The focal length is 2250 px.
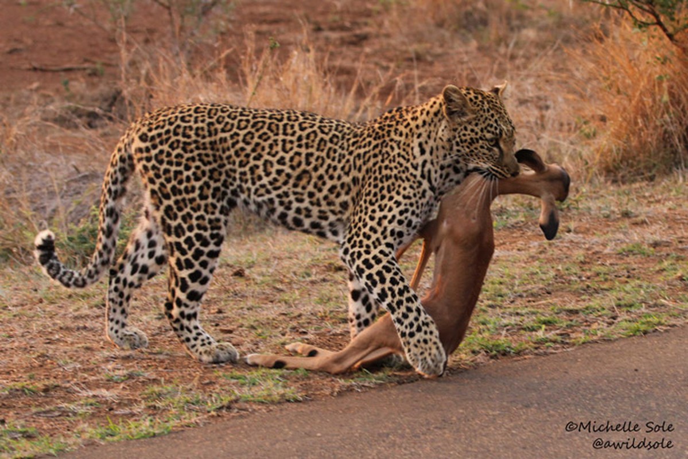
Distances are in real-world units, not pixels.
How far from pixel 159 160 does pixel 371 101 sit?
11585 mm

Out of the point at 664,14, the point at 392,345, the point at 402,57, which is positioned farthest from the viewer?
the point at 402,57

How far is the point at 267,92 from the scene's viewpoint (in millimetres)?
20297

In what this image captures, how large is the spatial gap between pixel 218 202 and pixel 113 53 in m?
19.7

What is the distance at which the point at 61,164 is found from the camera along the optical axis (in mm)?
21469

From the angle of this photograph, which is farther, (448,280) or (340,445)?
(448,280)

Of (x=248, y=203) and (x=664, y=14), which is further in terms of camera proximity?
(x=664, y=14)

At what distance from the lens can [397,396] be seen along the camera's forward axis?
1087cm

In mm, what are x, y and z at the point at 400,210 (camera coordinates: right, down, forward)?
(300, -102, 11867)

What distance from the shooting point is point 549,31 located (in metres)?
32.6

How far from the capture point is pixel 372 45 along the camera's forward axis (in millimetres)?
33562

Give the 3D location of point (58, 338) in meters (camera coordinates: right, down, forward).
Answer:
(-1.69, 0.65, 13.28)

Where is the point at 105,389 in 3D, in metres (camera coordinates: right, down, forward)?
(-1.20, 0.81, 11.29)

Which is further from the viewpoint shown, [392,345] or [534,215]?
[534,215]

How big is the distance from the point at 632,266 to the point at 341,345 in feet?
9.95

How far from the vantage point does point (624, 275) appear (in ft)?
48.6

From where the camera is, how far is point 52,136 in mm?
24109

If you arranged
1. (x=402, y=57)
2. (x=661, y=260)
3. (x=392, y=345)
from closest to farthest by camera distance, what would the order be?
(x=392, y=345) → (x=661, y=260) → (x=402, y=57)

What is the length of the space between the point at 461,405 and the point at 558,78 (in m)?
12.0

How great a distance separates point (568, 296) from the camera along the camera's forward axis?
14.1 meters

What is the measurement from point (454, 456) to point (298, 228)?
366 cm

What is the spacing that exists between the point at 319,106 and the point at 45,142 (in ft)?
14.2

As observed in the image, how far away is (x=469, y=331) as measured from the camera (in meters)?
13.0
